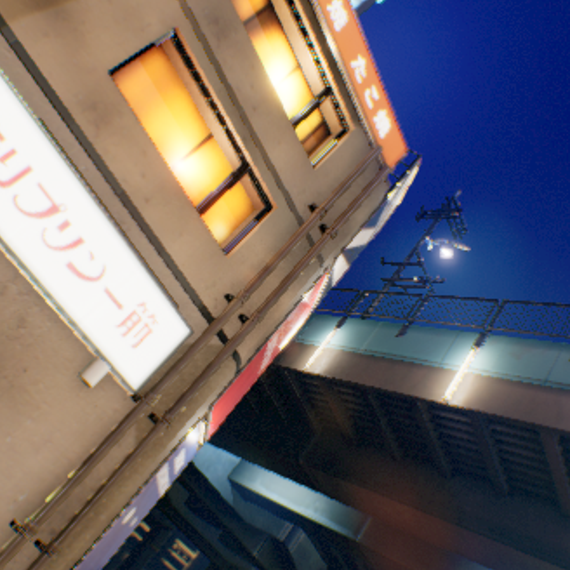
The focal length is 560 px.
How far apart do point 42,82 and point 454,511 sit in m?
14.6

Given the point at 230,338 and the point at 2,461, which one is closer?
the point at 2,461

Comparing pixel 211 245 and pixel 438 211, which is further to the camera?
pixel 438 211

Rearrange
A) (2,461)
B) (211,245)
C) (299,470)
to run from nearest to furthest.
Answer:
(2,461) → (211,245) → (299,470)

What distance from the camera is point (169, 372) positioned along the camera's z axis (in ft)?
30.7

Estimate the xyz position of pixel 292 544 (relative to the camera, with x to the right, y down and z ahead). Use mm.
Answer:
(442, 15375, 32228)

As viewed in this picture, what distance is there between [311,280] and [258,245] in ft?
6.43

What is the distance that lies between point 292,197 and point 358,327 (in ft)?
25.9

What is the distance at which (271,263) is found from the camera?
10826 mm

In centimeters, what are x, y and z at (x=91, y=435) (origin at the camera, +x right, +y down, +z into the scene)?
(-313, 244, 878)

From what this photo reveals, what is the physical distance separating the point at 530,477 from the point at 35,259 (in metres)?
13.2

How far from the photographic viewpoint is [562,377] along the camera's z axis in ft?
43.5

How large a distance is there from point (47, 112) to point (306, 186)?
5433 mm

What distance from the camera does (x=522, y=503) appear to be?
14.9 meters

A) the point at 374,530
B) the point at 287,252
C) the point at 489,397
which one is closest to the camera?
the point at 287,252

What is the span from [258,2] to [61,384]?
27.5 ft

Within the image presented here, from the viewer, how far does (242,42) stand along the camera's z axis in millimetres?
10525

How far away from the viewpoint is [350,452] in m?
19.0

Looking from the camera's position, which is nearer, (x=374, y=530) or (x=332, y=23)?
(x=332, y=23)

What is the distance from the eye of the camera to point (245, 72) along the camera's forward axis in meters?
10.6

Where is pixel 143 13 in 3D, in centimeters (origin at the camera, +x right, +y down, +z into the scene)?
(-230, -438, 912)

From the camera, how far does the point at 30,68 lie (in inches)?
313

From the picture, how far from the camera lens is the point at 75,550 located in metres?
8.67
